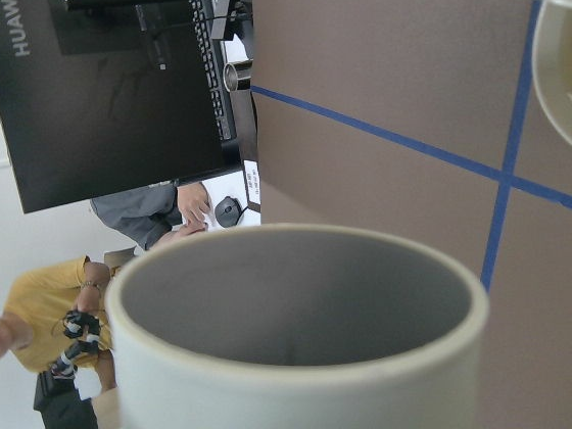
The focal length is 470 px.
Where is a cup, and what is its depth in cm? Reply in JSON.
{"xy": [267, 326], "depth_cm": 14.6}
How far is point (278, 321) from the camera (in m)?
0.146
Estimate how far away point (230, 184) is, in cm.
112.8
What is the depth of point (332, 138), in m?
0.572
